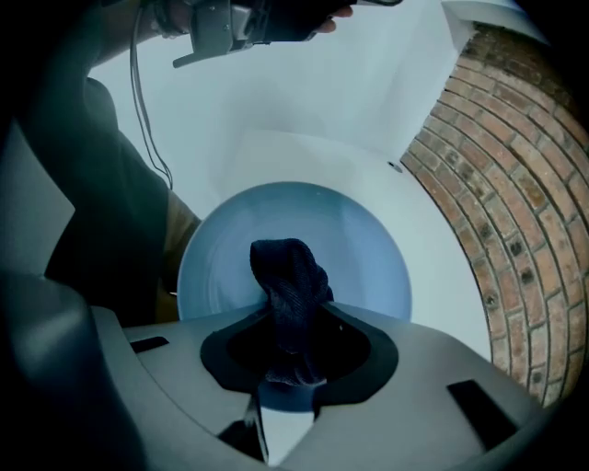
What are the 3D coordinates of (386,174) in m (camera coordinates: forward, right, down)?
(0.361, 0.265, -0.178)

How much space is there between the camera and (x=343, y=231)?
183 mm

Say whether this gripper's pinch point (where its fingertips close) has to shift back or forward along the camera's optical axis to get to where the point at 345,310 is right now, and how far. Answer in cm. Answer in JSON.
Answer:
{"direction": "back", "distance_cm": 2.4}

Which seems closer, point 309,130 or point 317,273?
point 317,273

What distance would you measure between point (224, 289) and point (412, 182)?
596 millimetres

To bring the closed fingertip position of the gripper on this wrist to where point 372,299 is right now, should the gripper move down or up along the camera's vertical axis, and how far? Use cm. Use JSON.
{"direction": "down", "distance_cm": 2.6}

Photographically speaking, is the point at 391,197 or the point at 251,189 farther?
the point at 391,197

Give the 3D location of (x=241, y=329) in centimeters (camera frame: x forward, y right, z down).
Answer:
(6.0, -2.9, 5.0)

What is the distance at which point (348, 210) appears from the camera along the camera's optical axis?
7.46 inches

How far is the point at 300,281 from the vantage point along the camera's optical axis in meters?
0.098

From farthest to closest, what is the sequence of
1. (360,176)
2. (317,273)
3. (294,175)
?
(360,176), (294,175), (317,273)

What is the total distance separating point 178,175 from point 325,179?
583 mm

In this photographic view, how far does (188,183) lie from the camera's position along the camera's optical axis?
1.581 feet

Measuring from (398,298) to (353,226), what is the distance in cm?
10.8

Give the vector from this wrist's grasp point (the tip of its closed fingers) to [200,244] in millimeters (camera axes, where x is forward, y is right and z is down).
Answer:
(15, -90, -42)

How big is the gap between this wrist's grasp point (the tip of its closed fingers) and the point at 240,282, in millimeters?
56

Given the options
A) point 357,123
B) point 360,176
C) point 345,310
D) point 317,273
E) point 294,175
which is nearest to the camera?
point 345,310

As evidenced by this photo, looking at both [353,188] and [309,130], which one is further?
[309,130]

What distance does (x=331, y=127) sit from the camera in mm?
383

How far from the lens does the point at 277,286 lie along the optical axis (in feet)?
0.315

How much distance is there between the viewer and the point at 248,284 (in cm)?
13.5

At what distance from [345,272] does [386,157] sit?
53.7 centimetres

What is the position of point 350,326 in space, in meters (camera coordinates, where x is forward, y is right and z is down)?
(0.065, 0.028, 0.050)

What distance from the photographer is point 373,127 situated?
380 millimetres

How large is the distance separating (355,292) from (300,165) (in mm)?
262

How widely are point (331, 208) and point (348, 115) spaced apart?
1.287ft

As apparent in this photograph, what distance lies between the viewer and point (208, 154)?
0.404 m
